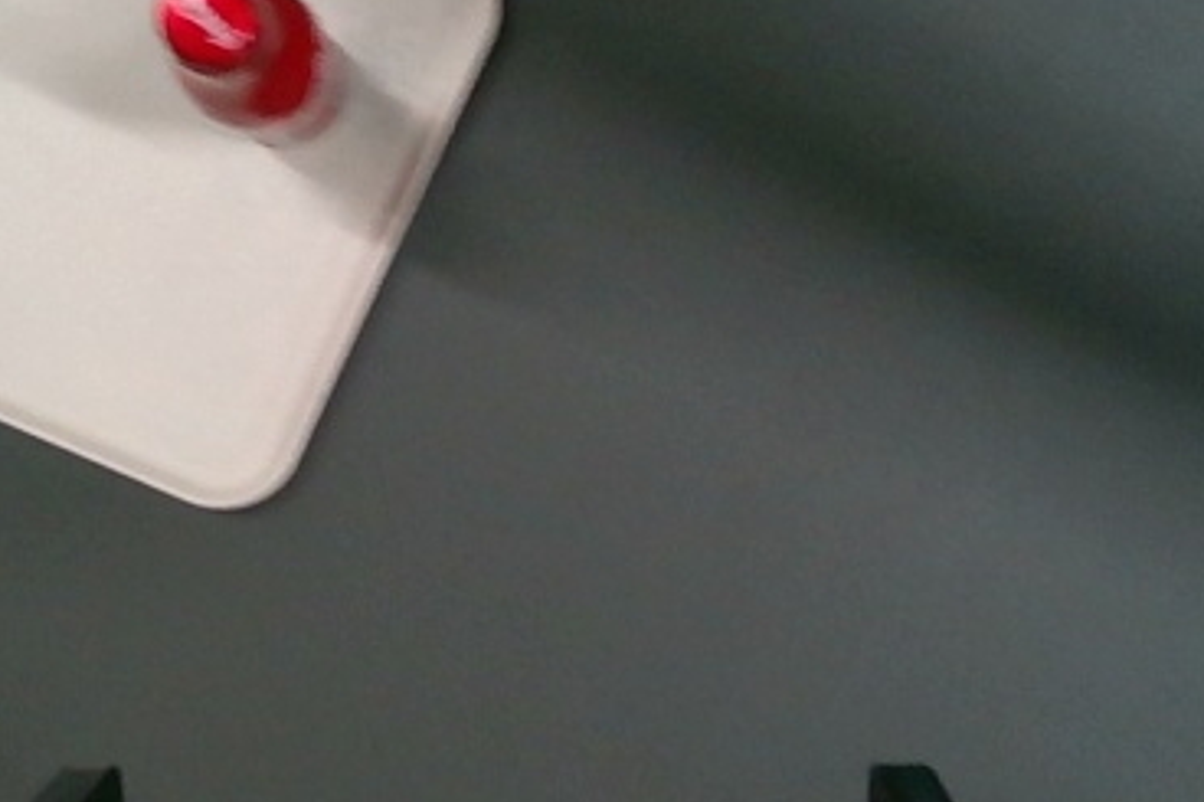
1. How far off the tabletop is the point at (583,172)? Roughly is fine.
It's 0 centimeters up.
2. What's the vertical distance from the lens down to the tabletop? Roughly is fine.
It's 55 centimeters up.
